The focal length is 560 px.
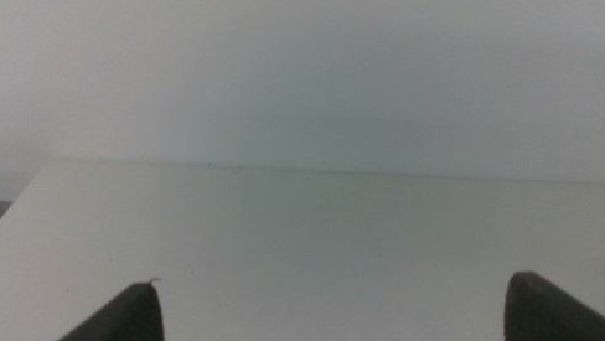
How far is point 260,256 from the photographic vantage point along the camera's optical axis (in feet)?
1.598

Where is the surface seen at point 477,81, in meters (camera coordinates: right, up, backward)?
(0.193, 0.098, -0.617)

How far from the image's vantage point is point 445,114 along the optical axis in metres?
0.633

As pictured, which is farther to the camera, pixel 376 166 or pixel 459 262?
pixel 376 166

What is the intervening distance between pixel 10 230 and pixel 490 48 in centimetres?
50.1

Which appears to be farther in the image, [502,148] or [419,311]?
[502,148]

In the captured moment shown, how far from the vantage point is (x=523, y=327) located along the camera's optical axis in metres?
0.108

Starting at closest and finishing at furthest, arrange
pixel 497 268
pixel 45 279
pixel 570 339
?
pixel 570 339 → pixel 45 279 → pixel 497 268

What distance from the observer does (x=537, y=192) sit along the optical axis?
65.3 cm

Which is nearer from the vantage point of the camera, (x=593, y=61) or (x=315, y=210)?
(x=315, y=210)

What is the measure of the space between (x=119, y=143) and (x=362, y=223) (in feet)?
0.930

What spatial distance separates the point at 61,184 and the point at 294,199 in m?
0.237

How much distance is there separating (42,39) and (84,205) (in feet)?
0.576

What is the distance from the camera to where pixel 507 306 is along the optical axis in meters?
0.116

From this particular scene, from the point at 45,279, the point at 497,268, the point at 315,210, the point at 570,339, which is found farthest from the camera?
the point at 315,210

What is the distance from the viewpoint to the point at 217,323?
0.406m

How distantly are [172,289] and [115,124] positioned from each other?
9.87 inches

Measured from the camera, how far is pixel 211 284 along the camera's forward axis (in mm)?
446

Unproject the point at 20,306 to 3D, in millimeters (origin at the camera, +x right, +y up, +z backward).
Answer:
(-201, -97, -406)

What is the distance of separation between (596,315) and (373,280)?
381 mm

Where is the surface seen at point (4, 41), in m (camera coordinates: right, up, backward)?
(-0.297, 0.129, -0.571)

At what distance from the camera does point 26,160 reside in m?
0.629

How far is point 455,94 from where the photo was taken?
62.3 centimetres
